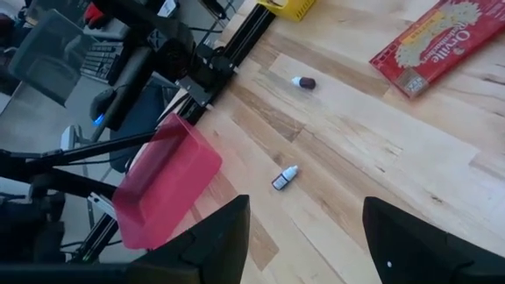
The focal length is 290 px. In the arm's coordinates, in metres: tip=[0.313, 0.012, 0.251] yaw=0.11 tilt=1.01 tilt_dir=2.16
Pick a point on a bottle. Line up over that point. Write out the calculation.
Bottle: at (289, 173)
Spot straight below the gripper: (440, 275)
Gap right in the image ~ -0.175 m
Gap up in the image ~ 0.157 m
Image right, in the arm's axes = (cos(yaw), sin(yaw)) = (cos(0.11), sin(0.11)) = (0.994, 0.110)
Image up, in the arm's axes = (-sin(yaw), cos(yaw)) = (-0.110, 0.994)
Move = gap right * image right + gap up * image up = -0.175 * (0.994, 0.110) + 0.157 * (-0.110, 0.994) = (-0.191, 0.137) m
New position = tip + move = (0.313, 0.012) + (-0.191, 0.137) = (0.122, 0.149) m
Length of the move = sqrt((-0.191)**2 + 0.137**2) = 0.235 m
Already lined up (within 0.02 m)? 0.235 >= 0.02, so no
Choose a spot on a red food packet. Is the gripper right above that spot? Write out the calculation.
Red food packet: at (460, 23)
Spot straight below the gripper: (440, 275)
Gap right in the image ~ 0.100 m
Gap up in the image ~ 0.302 m
Image right, in the arm's axes = (cos(yaw), sin(yaw)) = (cos(0.11), sin(0.11)) = (0.994, 0.110)
Image up, in the arm's axes = (-sin(yaw), cos(yaw)) = (-0.110, 0.994)
Move = gap right * image right + gap up * image up = 0.100 * (0.994, 0.110) + 0.302 * (-0.110, 0.994) = (0.066, 0.311) m
New position = tip + move = (0.313, 0.012) + (0.066, 0.311) = (0.379, 0.323) m
Length of the move = sqrt(0.066**2 + 0.311**2) = 0.318 m
Lined up (within 0.02 m)? 0.318 >= 0.02, so no
